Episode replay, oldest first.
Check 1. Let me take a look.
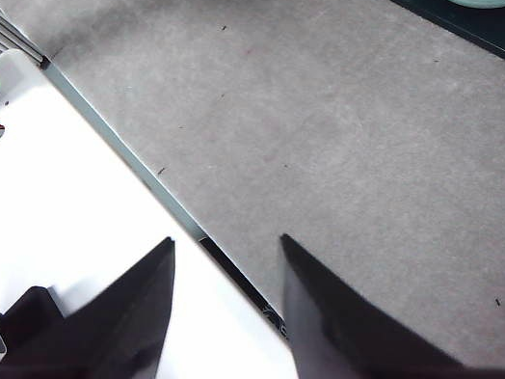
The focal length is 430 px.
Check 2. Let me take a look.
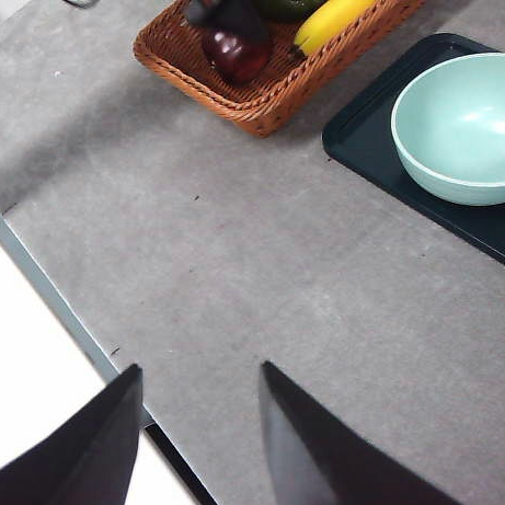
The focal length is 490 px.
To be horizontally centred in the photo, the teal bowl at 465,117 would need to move left.
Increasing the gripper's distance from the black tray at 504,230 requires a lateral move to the left.
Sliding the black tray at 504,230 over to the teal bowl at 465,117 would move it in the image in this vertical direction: up.
